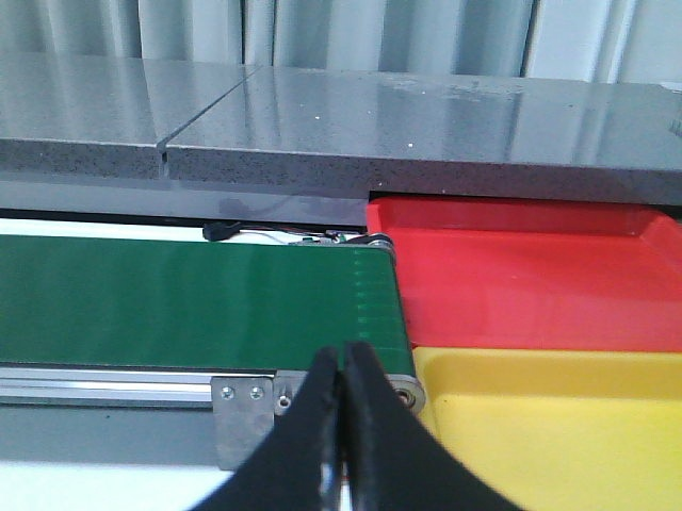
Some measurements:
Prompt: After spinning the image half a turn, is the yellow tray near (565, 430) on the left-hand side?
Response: yes

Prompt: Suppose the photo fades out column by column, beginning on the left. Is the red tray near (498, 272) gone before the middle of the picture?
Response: no

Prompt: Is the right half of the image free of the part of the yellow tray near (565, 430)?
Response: no

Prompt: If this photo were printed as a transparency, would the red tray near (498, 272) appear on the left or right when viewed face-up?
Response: right

